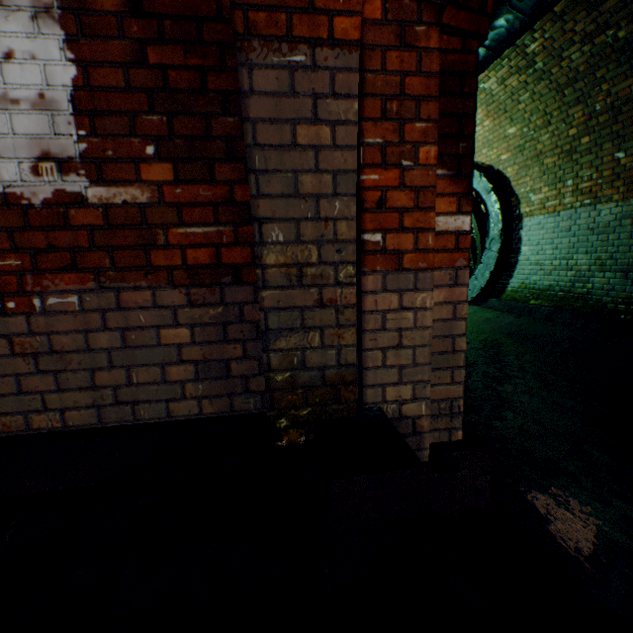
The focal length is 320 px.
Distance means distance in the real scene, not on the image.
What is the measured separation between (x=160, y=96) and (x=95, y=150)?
0.36 meters

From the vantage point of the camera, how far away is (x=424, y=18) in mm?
1336

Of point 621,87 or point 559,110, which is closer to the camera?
point 621,87

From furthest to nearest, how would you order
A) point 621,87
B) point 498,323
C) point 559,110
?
point 498,323
point 559,110
point 621,87

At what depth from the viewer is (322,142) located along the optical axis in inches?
49.9

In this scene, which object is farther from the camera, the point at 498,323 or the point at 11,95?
the point at 498,323

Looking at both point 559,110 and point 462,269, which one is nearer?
point 462,269

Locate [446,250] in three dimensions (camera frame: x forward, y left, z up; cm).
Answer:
(168, -69, 35)

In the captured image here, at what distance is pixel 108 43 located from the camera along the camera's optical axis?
1286 millimetres

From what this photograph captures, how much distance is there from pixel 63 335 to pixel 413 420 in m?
1.73

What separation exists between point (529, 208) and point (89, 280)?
7120 mm

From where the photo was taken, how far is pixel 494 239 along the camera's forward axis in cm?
667

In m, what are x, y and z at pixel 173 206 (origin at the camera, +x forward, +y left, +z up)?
(1.42, 0.64, 0.49)

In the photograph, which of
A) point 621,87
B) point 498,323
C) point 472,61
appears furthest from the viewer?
point 498,323

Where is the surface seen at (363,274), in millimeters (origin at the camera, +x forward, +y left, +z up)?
(1479, -220, 196)

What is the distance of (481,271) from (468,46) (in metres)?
6.37

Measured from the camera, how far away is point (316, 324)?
1.40 metres

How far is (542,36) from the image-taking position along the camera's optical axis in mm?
4301

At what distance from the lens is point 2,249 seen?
1354 millimetres

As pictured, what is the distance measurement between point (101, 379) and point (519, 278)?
7.20m

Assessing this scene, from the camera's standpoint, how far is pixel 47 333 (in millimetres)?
1432

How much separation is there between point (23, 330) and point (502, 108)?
24.1 feet

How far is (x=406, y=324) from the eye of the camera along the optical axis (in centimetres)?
155
